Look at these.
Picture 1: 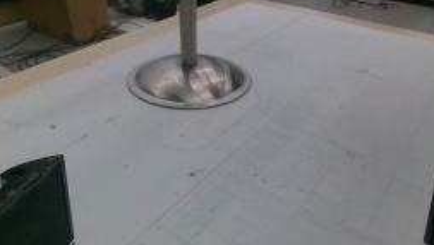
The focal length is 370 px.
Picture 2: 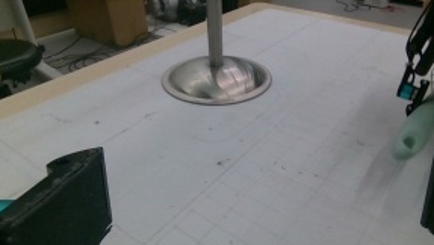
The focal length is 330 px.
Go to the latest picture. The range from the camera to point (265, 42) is 573 mm.
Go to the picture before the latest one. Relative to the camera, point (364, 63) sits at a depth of 521 mm.
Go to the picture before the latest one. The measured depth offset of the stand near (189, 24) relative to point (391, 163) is 94 mm.
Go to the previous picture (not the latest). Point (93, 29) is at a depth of 2166 mm.
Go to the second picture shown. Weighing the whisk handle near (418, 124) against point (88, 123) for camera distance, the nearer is the whisk handle near (418, 124).
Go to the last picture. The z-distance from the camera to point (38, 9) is 2175 mm.
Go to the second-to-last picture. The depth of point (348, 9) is 2760 mm.
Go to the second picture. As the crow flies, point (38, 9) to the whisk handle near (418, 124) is 2415 mm.
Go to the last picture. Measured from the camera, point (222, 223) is 251 mm away.
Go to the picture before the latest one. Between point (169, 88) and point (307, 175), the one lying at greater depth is point (169, 88).
